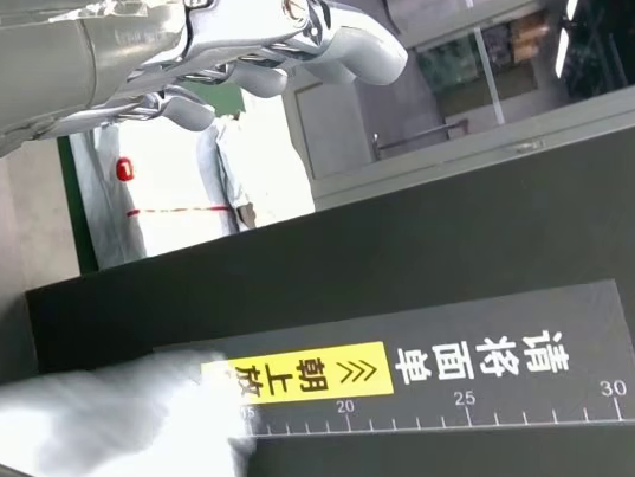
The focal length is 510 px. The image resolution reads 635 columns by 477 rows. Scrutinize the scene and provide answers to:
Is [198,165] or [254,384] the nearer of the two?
[254,384]

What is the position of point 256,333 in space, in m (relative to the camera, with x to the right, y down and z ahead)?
(-0.027, 0.041, 0.222)

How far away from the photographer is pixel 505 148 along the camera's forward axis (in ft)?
7.429

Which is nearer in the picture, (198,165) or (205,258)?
(205,258)

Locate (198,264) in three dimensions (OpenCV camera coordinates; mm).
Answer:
(-56, 12, 233)

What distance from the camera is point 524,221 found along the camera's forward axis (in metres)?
0.181

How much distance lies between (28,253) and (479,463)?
258mm

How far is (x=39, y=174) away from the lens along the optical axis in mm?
307

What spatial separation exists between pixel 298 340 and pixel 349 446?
46 millimetres

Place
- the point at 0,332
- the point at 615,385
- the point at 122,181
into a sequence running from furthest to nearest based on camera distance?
the point at 122,181, the point at 0,332, the point at 615,385

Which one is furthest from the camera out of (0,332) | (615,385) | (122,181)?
(122,181)

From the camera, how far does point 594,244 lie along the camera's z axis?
174 mm

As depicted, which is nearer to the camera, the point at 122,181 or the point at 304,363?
the point at 304,363

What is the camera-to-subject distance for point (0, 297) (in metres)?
0.262

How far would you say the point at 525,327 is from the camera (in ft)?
0.599

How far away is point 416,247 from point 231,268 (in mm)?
82

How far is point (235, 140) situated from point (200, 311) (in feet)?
0.833

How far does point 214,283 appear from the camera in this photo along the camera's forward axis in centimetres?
22.9

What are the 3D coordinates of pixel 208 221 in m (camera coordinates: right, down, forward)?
(-0.091, -0.014, 0.418)

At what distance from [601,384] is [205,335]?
153mm

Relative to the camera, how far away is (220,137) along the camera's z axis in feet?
1.447

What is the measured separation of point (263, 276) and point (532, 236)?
0.343ft

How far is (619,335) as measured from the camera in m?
0.173
